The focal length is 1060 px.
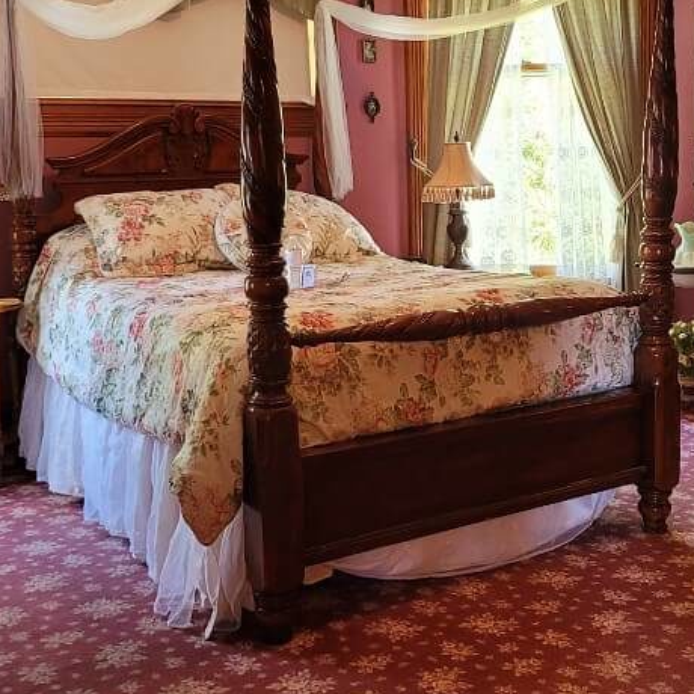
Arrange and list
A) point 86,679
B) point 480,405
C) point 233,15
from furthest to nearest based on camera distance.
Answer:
point 233,15
point 480,405
point 86,679

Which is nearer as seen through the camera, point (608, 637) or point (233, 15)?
point (608, 637)

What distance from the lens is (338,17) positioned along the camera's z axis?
4868 millimetres

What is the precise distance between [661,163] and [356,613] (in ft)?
5.94

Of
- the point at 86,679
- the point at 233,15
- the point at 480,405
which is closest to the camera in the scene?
the point at 86,679

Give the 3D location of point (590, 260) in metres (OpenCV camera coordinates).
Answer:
(1.35, -0.48, 5.92)

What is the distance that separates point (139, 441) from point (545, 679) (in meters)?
1.50

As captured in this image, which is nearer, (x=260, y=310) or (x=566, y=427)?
(x=260, y=310)

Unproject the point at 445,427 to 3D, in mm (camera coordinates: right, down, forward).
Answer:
(293, 238, 3180)

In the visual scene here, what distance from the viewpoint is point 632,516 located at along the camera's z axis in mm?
3859

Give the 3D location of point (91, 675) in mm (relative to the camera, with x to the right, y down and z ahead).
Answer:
(-660, 845, 2784)

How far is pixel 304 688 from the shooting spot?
2692mm

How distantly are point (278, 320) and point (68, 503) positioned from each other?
70.2 inches

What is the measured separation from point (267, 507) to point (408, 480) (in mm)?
472

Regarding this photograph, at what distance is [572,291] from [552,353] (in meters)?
0.26

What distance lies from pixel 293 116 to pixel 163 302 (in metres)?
2.03

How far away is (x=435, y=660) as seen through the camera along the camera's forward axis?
2820 mm

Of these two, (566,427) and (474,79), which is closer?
(566,427)

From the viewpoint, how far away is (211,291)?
148 inches

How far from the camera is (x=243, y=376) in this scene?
2.92 metres

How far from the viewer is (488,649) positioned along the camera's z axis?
287 centimetres

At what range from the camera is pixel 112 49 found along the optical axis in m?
4.82

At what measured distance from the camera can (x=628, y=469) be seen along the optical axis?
363 centimetres
